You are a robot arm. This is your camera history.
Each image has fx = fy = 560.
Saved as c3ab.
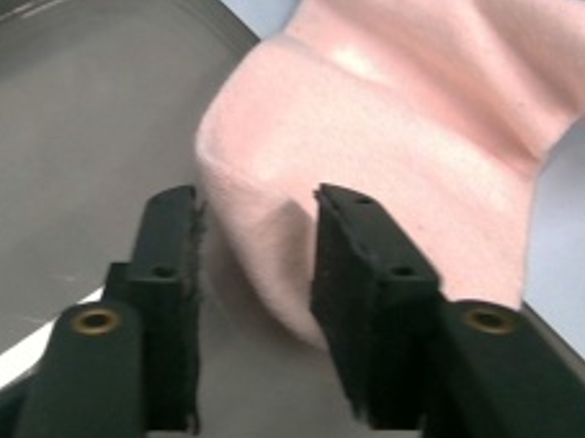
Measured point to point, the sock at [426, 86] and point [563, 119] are 30 mm apart.
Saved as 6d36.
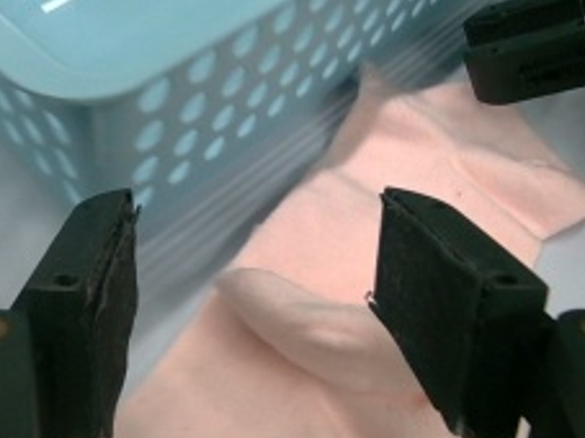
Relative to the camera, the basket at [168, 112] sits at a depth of 134 mm.
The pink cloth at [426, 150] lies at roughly 220 mm from the camera.
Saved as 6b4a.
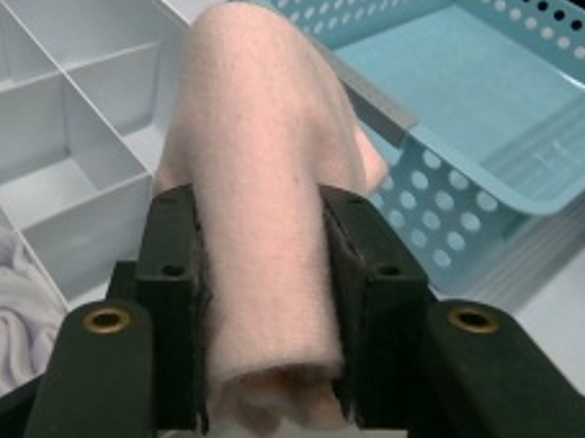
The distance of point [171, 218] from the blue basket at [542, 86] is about 448 mm.
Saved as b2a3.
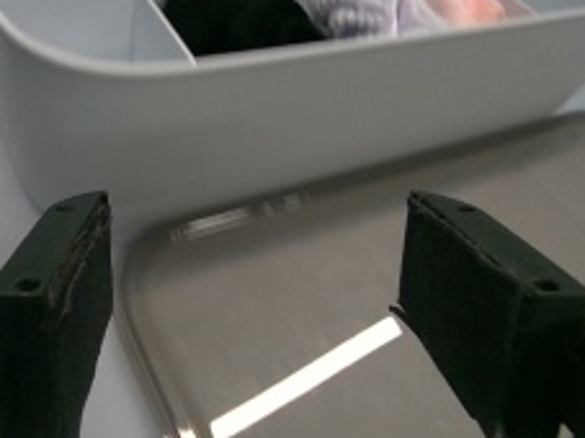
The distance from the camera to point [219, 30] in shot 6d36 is 122 mm.
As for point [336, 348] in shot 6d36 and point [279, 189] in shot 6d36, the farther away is point [279, 189] in shot 6d36.
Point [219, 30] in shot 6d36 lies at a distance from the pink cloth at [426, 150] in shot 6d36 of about 119 mm.
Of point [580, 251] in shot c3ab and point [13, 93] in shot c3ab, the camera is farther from point [580, 251] in shot c3ab.
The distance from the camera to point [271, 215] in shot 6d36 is 189 mm.
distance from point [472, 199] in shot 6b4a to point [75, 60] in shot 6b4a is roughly 245 mm
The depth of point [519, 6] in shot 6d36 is 227 mm.
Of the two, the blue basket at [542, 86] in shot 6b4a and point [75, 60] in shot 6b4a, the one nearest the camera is point [75, 60] in shot 6b4a.
